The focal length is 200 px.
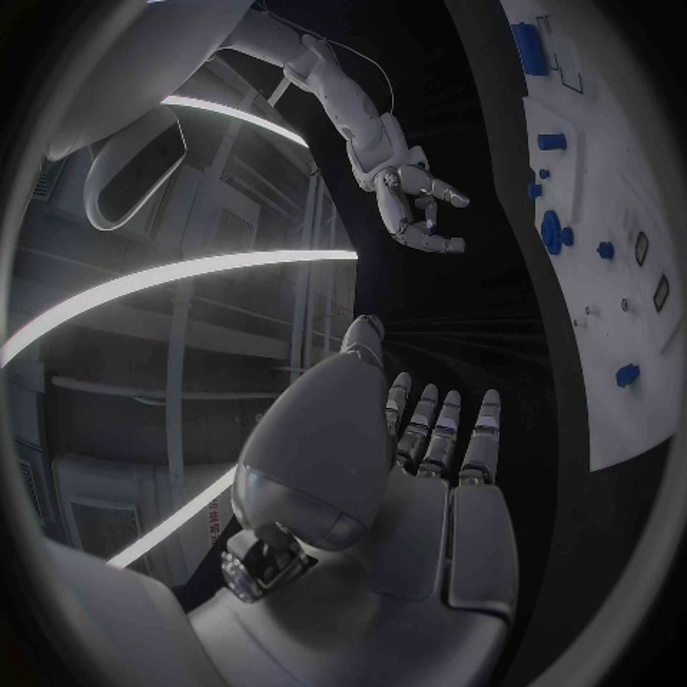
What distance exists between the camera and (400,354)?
1.177m

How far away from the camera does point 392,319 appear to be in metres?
1.429

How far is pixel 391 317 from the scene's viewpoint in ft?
4.736

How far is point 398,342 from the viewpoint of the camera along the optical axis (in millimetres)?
1250
